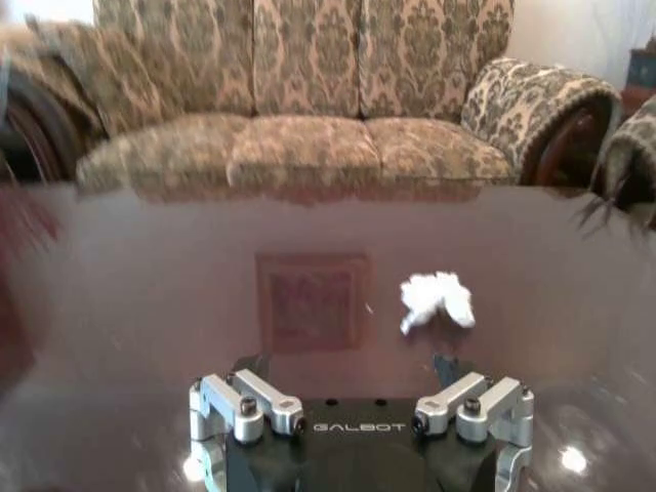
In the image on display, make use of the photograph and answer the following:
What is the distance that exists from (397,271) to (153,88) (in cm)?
142.7

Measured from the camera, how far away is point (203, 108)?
168.7 cm

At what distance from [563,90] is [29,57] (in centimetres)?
193.7

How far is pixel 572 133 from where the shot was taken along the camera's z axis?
123.8cm

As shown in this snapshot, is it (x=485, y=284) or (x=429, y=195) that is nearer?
(x=485, y=284)

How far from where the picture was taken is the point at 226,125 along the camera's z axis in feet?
4.990

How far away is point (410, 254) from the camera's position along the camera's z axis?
626mm

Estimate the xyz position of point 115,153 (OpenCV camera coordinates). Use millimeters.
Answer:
(-792, -272, 1218)

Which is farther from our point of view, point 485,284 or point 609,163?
point 609,163

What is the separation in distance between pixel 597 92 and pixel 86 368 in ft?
5.093

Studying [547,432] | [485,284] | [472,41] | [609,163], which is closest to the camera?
[547,432]

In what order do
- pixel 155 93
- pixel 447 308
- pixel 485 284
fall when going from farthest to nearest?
1. pixel 155 93
2. pixel 485 284
3. pixel 447 308

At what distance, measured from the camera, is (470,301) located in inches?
20.51

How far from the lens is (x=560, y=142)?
125.0 cm

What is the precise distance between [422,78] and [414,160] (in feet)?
2.016

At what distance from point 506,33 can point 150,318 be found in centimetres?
189.4

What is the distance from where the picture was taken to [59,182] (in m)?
1.248

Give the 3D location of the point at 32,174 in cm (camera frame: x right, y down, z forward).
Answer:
(-115.7, -22.4, 128.4)

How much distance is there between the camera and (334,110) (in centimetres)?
171.9

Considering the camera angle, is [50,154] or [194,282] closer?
[194,282]

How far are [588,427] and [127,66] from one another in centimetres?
171.4

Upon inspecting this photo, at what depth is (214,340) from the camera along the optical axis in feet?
1.456

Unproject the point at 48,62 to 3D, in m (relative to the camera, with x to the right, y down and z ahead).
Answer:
(-1.049, -0.530, 1.233)
